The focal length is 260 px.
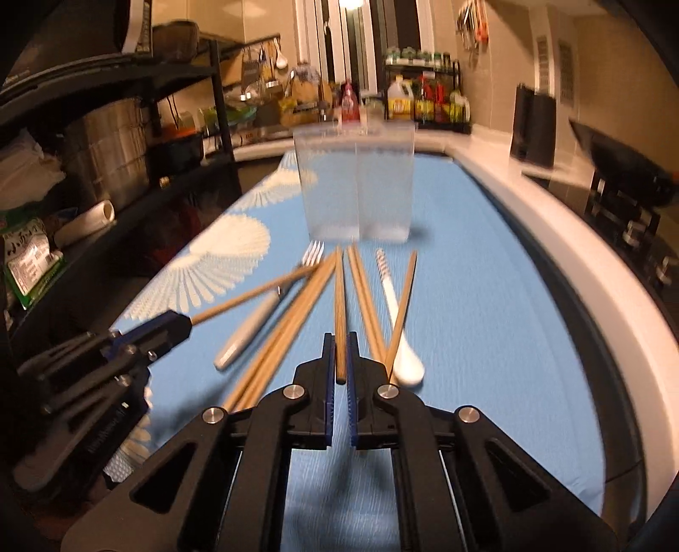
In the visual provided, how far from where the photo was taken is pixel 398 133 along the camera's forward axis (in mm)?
262

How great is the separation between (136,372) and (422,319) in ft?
0.737

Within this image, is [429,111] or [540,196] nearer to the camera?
[540,196]

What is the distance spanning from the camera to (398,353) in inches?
7.71

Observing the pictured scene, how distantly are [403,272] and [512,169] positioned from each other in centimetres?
47.9

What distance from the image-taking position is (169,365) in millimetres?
201

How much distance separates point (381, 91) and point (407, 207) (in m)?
1.315

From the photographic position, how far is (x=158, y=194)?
1.860 ft

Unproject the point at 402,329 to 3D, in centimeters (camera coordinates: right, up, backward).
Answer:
(5.5, -4.4, -21.9)

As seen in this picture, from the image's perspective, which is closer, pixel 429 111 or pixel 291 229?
pixel 291 229

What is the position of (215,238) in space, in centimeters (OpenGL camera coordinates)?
(-20.2, 6.6, -38.9)

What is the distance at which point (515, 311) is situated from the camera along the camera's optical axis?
0.223 m

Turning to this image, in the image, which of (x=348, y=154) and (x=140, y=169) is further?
(x=140, y=169)

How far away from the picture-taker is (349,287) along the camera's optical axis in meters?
0.275

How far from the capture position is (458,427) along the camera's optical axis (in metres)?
0.061

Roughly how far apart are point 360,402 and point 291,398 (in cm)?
2.2

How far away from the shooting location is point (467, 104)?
34.34 inches
